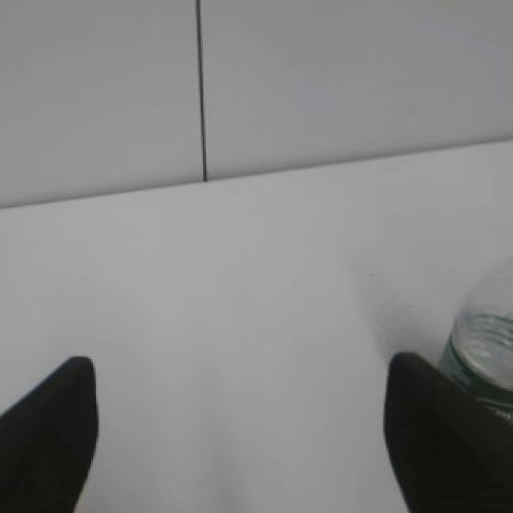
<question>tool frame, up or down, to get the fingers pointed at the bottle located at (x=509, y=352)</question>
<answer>down</answer>
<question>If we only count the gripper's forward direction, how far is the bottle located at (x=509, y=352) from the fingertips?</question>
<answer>approx. 14.8 centimetres</answer>
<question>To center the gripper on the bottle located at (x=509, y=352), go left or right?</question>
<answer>right</answer>
